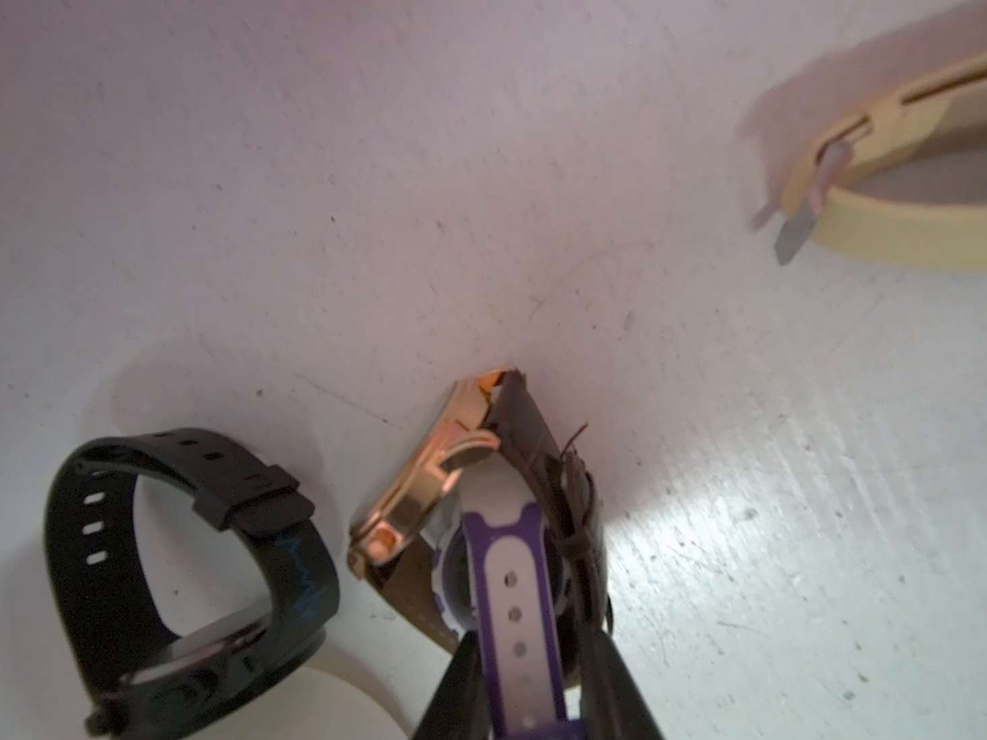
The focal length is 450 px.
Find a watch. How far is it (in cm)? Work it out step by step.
Pixel: (162, 683)
Opposite edges: (158, 433), (226, 713)
Size in the image = √((226 − 158)² + (713 − 433)²) = 288 px
Real size ≈ 6.0 cm
Distance = focal length × real size ÷ size in the image = 450 × 6.0 ÷ 288 = 9.4 cm
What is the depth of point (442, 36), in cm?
8.9
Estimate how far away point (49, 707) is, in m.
0.16
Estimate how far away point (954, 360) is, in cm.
9.3
